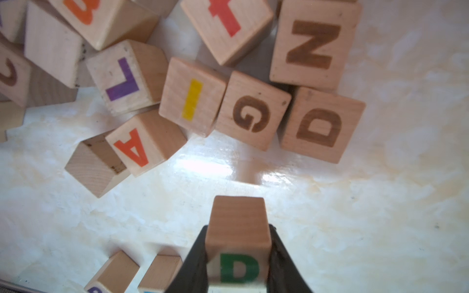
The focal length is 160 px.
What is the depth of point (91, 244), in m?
0.186
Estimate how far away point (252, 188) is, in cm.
12.9
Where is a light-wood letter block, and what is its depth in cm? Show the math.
Position in the image: (316, 23)
Opposite edges: (276, 35), (350, 48)
Size in the image = √((350 − 276)² + (48 − 35)²) = 75 px
True size ≈ 2.9 cm
Distance from the camera = focal length × true size / size in the image = 160 × 2.9 / 75 = 6.2 cm
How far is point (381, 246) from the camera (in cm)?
12.9
